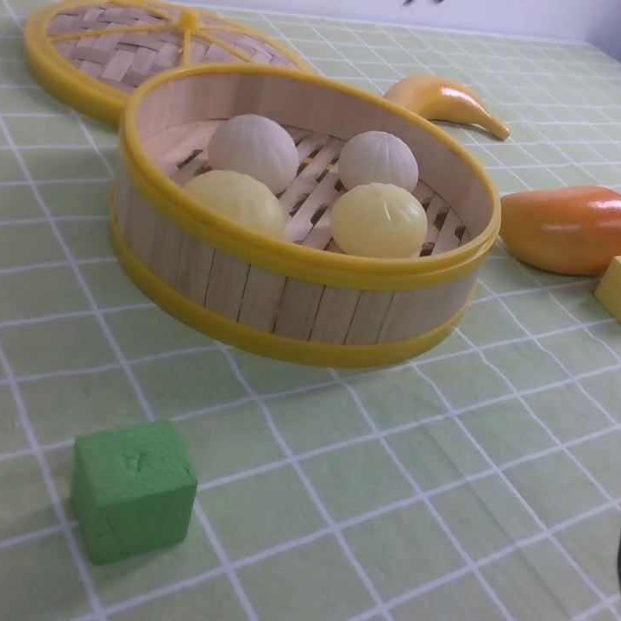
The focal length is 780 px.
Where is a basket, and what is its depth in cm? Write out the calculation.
Location: (310, 304)
Edges: (121, 155), (474, 282)
Size in pixels = √((474 − 121)² + (282 − 155)²) = 375 px
Actual size ≈ 19.5 cm
Depth = focal length × actual size ÷ size in pixels = 780 × 19.5 ÷ 375 = 40.6 cm
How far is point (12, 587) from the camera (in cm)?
26.8
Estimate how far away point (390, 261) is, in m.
0.378
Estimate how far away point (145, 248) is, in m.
0.396
